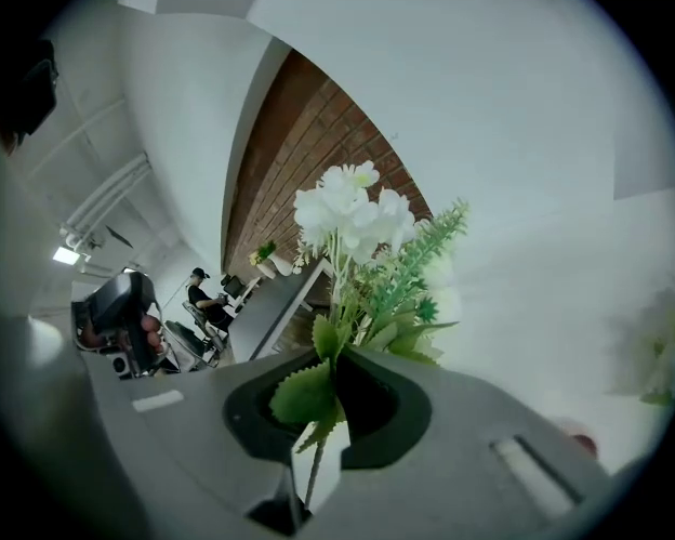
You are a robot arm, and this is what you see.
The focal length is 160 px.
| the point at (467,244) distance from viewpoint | 12.7 in |
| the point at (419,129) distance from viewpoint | 8.5 in |
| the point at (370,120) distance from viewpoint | 14.5 in |
